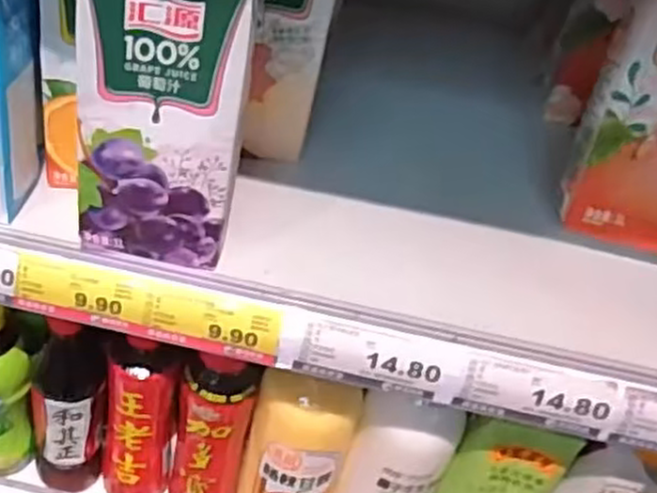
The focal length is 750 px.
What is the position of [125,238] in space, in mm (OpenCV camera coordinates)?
(-131, -5, 468)

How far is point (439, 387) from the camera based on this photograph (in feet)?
1.624

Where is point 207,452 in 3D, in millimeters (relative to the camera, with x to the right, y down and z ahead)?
(-103, 170, 621)

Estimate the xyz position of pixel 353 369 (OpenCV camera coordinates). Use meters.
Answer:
(0.013, 0.077, 0.490)

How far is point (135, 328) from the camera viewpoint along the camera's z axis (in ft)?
1.597

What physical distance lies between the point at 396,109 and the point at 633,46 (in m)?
0.215

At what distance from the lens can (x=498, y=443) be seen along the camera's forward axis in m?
0.587

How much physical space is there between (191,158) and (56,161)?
0.410 ft

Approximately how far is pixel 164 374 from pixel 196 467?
0.094m

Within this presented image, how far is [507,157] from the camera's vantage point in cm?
66.6

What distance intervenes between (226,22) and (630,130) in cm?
29.5

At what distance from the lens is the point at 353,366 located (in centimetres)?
48.9

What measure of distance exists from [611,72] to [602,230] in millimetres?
108

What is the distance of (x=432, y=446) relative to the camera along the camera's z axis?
0.604m

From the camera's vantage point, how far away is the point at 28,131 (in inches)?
18.48

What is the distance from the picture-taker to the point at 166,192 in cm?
44.3

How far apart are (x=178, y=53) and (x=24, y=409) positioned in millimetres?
402

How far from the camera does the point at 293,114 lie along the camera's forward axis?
0.560 metres
